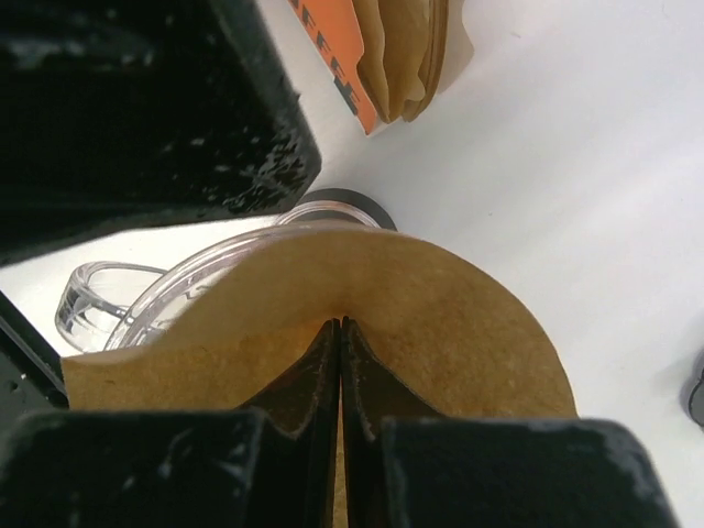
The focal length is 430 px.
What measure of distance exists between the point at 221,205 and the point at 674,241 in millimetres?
348

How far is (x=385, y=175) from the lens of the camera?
28.6 cm

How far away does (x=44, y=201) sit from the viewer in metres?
0.04

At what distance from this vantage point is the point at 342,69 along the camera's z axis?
9.23 inches

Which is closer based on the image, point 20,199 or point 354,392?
point 20,199

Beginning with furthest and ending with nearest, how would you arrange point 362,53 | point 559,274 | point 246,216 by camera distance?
point 559,274, point 362,53, point 246,216

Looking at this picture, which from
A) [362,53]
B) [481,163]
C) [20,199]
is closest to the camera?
[20,199]

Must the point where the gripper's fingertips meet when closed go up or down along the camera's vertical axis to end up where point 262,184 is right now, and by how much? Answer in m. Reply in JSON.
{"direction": "up", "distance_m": 0.032}

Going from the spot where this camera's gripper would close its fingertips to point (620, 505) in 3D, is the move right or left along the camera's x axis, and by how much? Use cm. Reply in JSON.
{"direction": "right", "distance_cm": 2.2}

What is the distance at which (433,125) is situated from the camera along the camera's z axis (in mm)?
279

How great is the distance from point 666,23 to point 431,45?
6.96 inches

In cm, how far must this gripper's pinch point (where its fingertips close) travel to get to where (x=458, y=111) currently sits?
19.1

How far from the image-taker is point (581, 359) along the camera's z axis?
1.065 feet

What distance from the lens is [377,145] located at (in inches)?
11.06

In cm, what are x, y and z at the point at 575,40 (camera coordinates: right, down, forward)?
(14.1, -14.4, 26.9)

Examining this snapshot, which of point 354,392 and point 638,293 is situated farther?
point 638,293

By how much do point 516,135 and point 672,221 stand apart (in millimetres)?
131

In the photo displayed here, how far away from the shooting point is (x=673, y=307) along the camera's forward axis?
12.47 inches

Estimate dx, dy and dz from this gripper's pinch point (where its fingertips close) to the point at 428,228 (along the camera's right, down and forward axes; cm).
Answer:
(5.6, -4.7, 14.8)

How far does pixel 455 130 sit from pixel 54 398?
34.7 centimetres

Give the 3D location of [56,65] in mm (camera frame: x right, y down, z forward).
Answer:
(-24, -16, 34)

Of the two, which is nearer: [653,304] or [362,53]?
[362,53]

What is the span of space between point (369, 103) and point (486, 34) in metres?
0.10

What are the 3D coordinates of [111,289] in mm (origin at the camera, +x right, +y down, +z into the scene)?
(-167, 15, 298)

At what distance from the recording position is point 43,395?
0.32 meters

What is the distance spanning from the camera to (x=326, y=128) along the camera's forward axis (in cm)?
27.7

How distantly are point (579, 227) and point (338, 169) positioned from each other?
172 millimetres
